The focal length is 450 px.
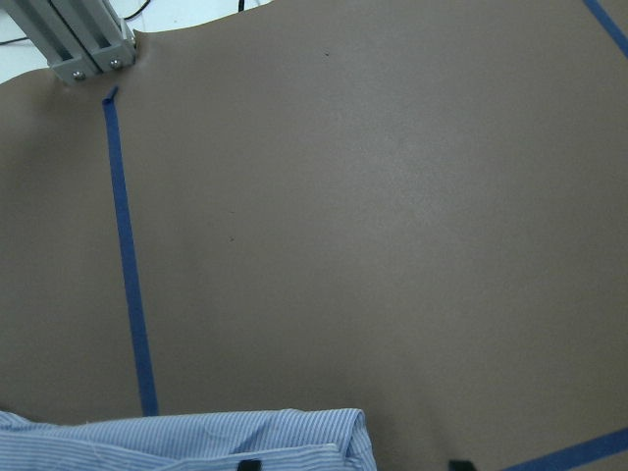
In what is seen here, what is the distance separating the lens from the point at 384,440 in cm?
25.6

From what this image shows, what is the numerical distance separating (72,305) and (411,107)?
0.282m

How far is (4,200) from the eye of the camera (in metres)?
0.352

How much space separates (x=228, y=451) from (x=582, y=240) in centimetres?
24.7

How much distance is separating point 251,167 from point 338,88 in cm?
9.5

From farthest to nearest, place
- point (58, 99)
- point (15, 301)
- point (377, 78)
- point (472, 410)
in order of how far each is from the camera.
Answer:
point (58, 99) > point (377, 78) > point (15, 301) > point (472, 410)

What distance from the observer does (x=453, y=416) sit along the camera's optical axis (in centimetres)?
25.6

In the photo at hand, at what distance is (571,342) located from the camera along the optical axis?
265 mm

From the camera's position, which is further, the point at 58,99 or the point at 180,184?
the point at 58,99

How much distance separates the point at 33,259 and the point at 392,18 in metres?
0.341

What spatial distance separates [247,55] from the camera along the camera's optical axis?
385 mm

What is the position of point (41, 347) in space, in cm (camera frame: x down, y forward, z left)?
(7.5, 30.0, 18.1)

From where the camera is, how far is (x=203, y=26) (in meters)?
0.404

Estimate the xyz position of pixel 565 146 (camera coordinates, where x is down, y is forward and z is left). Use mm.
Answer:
(-61, 317, -175)

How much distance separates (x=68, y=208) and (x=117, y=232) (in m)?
0.048

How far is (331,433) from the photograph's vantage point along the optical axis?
223 millimetres

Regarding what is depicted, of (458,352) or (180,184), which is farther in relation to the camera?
(180,184)

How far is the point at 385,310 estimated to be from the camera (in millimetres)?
285

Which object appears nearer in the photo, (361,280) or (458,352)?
(458,352)

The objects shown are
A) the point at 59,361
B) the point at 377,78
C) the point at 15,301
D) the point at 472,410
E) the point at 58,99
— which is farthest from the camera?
the point at 58,99

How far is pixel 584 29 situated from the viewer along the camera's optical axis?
0.356m

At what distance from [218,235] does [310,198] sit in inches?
2.76

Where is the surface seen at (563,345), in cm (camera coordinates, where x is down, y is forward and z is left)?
(6.5, 26.5, -14.5)
